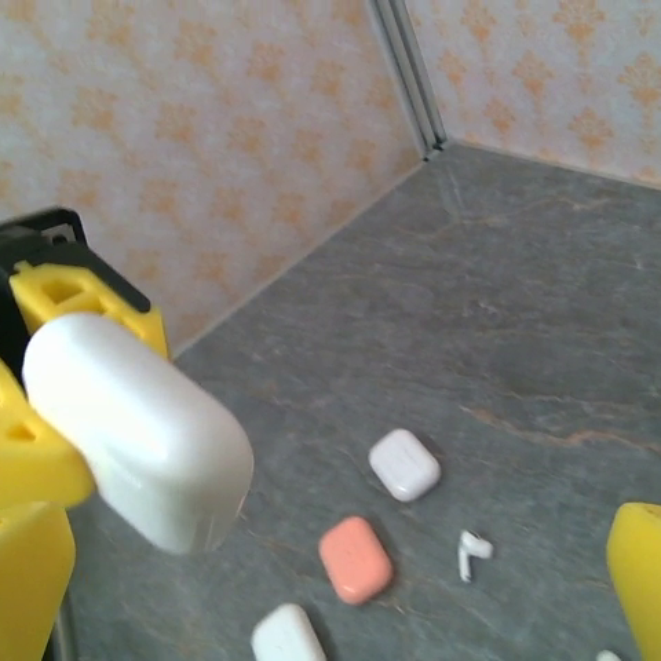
Query: The held case — how long is it? Measure in m. Reply in plain English.
Result: I'd put the held case at 0.059 meters.
Query: Test: the held case width greater than 0.01 meters?
Result: yes
Query: Quick one: depth of the held case? Measure in m. Reply in plain English.
Result: It's 0.108 meters away.
